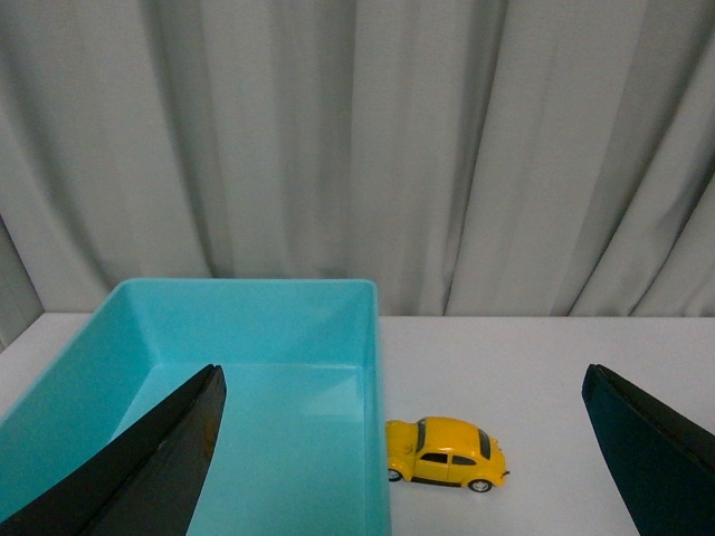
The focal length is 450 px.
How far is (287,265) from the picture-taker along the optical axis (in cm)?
49.0

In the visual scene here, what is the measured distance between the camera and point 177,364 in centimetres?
46.1

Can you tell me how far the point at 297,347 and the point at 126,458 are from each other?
39.1 cm

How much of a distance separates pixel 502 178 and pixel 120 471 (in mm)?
432

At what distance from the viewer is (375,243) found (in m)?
0.491

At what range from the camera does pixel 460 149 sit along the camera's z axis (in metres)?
0.442

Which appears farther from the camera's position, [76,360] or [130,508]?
[76,360]

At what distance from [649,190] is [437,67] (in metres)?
0.254

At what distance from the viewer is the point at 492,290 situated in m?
0.529

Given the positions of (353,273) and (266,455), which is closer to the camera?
(266,455)

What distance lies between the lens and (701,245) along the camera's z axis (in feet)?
1.611

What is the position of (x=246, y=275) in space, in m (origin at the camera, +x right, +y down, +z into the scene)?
(-0.124, 0.001, 0.501)

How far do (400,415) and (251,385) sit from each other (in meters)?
0.149

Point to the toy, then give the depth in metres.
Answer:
[447,453], 0.339 metres

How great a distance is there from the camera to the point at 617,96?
39.2cm

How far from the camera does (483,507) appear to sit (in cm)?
34.4

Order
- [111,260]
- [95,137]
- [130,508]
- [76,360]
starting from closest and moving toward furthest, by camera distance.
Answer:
[130,508]
[76,360]
[95,137]
[111,260]

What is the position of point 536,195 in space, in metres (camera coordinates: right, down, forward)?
(0.181, -0.079, 0.448)
